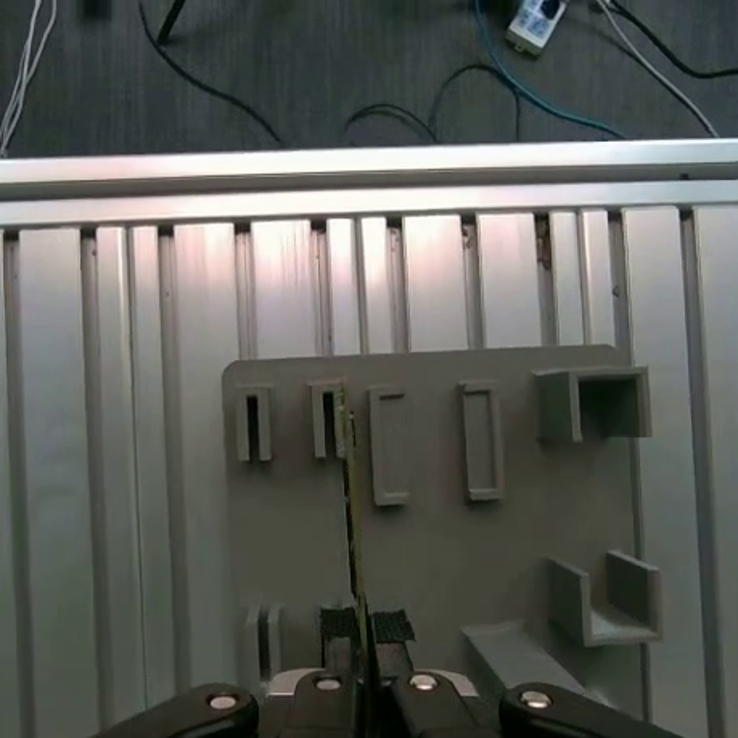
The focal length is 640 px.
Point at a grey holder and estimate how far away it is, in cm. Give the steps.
Pixel: (623, 619)
Edges: (548, 602), (659, 597)
Apparent size = √((659 − 548)² + (602 − 597)²) = 111 px
Physical size ≈ 5.1 cm
Distance from the camera = focal length × physical size ÷ apparent size = 640 × 5.1 ÷ 111 = 29.4 cm
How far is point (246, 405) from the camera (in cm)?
30.0
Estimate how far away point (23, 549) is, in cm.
32.4
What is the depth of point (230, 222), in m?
0.334
